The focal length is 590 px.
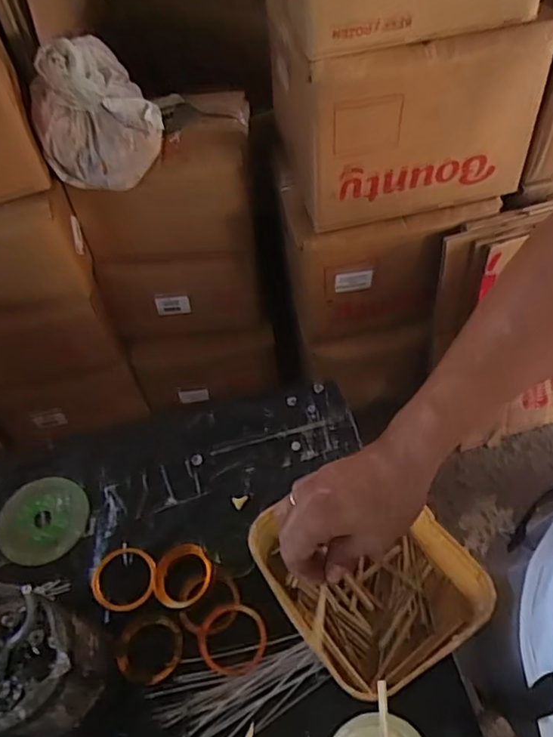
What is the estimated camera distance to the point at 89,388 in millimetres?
1577

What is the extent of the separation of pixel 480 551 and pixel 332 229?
84.3cm

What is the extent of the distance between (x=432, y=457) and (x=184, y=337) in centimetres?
107.0

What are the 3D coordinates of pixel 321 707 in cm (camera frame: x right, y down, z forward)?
(4.1, 30.7, 53.3)

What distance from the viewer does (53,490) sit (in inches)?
27.09

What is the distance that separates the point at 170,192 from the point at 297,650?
970 millimetres

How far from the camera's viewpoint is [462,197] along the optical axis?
3.582 ft

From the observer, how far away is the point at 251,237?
4.463 ft

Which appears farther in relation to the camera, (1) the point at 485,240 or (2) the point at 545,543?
(1) the point at 485,240

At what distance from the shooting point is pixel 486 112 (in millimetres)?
961

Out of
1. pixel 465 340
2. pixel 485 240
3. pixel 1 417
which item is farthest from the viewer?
pixel 1 417

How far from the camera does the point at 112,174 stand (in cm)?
116.8

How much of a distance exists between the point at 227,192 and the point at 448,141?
0.47 m

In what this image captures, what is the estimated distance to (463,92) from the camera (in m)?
0.92

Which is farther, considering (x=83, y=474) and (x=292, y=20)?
(x=292, y=20)

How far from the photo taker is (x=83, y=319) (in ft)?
4.57

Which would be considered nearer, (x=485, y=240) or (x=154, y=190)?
(x=485, y=240)

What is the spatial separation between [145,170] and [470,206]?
632 mm

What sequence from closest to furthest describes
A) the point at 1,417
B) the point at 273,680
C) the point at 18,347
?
1. the point at 273,680
2. the point at 18,347
3. the point at 1,417

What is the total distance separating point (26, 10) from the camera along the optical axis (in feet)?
4.04

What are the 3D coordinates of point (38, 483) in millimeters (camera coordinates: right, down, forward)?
(-271, 132, 695)

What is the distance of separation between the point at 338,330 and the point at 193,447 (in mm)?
654

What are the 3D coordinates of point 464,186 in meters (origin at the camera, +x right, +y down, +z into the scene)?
(0.343, -0.331, 1.073)
